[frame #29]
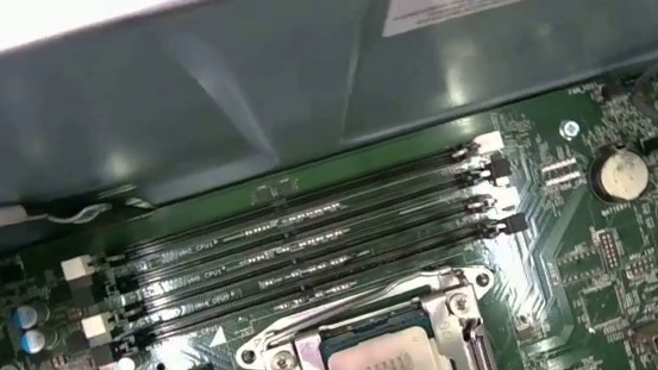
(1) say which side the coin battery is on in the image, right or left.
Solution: right
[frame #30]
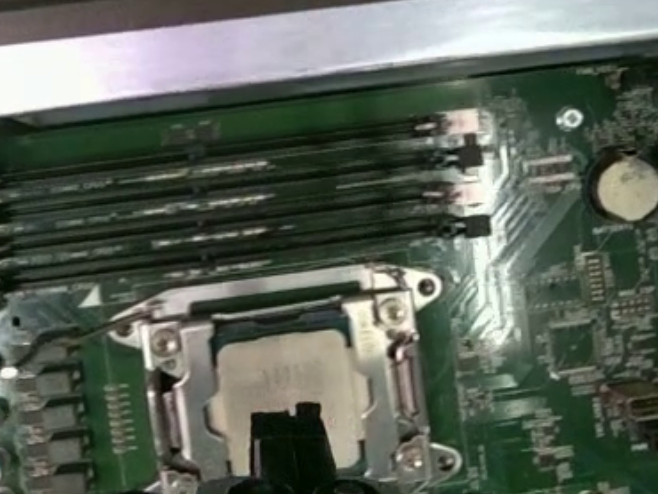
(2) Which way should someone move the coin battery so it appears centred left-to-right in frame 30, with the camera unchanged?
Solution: left
